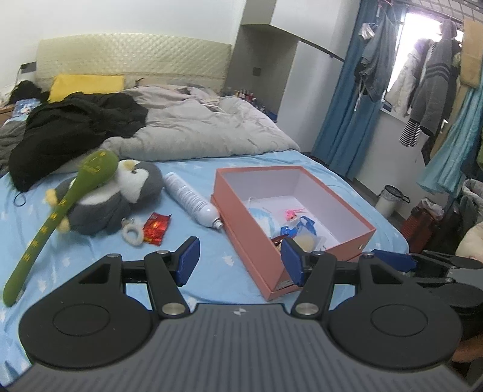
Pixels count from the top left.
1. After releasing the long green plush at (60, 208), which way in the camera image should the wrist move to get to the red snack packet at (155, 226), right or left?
right
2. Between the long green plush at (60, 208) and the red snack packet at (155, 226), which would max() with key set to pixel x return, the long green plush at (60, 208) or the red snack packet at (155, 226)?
the red snack packet
